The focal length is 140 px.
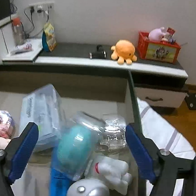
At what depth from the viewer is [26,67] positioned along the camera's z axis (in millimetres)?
234

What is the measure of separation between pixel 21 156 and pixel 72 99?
0.595 feet

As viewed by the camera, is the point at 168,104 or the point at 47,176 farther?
the point at 168,104

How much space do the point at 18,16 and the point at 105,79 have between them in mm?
1260

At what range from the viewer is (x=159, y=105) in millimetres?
1102

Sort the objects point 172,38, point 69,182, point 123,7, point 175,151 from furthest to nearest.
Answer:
point 172,38 → point 123,7 → point 175,151 → point 69,182

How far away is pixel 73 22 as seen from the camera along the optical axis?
1.047m

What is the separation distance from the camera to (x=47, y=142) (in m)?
0.155

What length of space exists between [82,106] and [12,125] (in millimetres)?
122

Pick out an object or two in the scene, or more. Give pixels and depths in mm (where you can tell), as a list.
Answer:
- striped bedcover (163,133): 208 mm
- low shelf (106,60): 947 mm
- red crate (159,50): 958 mm
- clear crumpled container (112,135)
- blue flat pack (59,185): 136 mm

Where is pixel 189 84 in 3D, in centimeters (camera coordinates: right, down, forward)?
(110.4, -14.1, 140.5)

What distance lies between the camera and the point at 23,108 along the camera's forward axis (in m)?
0.186

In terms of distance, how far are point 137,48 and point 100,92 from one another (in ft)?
3.459

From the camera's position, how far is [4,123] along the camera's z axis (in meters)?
0.171

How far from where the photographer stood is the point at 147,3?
88.7 cm

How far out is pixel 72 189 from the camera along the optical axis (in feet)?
0.354

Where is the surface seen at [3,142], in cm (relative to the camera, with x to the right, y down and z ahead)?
(-11.6, 5.8, 13.8)

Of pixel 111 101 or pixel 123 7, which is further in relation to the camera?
pixel 123 7
